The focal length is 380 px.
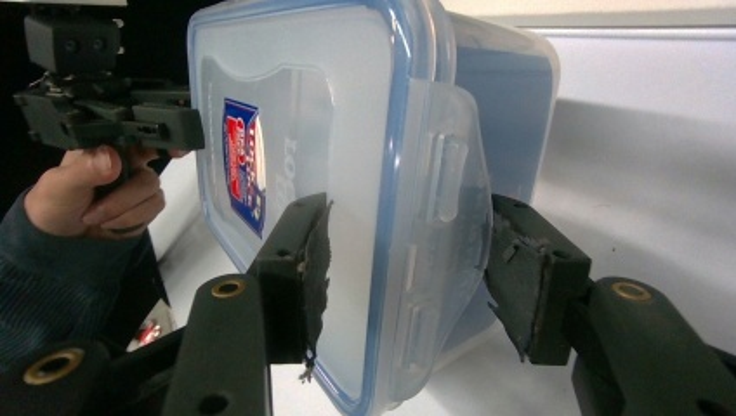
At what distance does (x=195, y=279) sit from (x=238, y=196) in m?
0.151

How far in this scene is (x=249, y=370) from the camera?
0.164 ft

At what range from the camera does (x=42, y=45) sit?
0.224 meters

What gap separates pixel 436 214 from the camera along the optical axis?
0.084m

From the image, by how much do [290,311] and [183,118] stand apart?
171mm

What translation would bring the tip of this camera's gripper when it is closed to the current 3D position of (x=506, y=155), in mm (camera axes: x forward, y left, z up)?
(6, -35, 23)

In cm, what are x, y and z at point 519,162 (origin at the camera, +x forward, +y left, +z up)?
(12.8, -5.2, 1.5)

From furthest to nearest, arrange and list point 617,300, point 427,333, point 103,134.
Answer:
point 103,134 > point 427,333 > point 617,300

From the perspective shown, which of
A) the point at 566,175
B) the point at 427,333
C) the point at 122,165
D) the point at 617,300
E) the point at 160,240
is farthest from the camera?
the point at 160,240

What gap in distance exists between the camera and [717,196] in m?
0.126

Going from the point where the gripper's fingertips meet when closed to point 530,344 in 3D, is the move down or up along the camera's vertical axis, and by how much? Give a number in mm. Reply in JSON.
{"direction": "down", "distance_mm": 21}

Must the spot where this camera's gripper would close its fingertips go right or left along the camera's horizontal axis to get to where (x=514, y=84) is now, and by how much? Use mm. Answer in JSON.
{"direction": "right", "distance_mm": 32}

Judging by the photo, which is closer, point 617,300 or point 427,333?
point 617,300

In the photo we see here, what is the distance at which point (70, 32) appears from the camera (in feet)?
0.746

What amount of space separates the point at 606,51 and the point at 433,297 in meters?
0.160

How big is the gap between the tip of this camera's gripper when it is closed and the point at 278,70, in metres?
0.081

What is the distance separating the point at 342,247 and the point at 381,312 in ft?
0.082

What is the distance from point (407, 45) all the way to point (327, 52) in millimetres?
32

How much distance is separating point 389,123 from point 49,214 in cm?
28.3

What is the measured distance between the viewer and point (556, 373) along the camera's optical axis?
131mm

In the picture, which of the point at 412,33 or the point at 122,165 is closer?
the point at 412,33

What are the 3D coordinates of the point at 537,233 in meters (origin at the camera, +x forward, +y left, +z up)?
(0.080, -0.036, -0.005)

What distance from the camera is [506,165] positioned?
4.79 inches

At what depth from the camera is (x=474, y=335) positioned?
149 mm

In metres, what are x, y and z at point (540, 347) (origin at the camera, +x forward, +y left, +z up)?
(0.076, -0.035, -0.028)

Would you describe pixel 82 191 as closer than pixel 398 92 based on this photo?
No

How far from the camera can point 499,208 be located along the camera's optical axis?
0.094 metres
